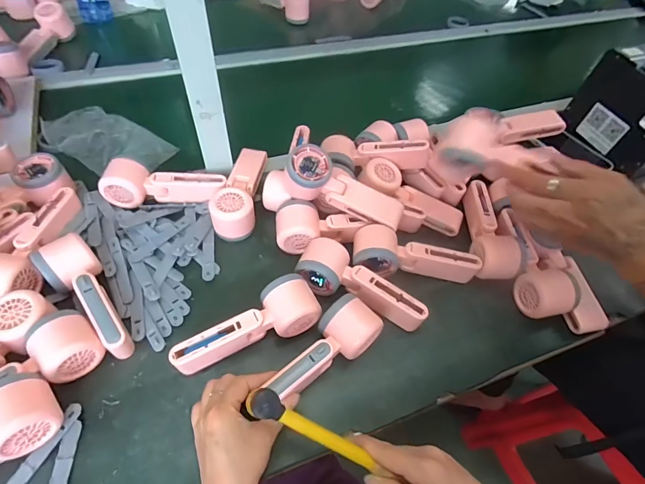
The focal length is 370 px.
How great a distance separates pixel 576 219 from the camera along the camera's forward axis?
1.277 ft

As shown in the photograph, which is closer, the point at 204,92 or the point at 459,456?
the point at 204,92

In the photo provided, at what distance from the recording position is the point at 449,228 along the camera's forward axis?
1.786ft

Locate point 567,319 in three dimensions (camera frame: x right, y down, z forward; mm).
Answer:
(318, 101, 476)

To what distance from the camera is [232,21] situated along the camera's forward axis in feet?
3.50

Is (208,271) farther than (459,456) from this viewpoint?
No

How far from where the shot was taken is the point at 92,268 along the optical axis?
436 mm

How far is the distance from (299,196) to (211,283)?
0.541 ft

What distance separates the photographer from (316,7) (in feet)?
3.37

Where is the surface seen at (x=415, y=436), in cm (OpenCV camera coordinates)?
(28.3, 59.8, 110.2)

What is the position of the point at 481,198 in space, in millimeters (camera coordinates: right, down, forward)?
(235, -62, 554)

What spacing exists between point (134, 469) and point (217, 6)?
1112mm

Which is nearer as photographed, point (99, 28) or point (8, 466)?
point (8, 466)

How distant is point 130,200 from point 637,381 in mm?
795

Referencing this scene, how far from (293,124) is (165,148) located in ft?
1.94

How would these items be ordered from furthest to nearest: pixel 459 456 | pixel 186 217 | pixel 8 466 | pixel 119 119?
pixel 459 456 > pixel 119 119 > pixel 186 217 > pixel 8 466

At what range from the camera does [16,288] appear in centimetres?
40.9

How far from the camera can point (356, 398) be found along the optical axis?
1.277ft

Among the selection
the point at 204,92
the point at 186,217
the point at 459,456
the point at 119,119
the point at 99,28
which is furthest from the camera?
the point at 459,456

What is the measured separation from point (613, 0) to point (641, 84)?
0.90 metres

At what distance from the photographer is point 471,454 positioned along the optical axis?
0.96m

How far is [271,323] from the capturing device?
41.6 cm

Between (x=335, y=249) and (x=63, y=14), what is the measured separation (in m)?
0.76
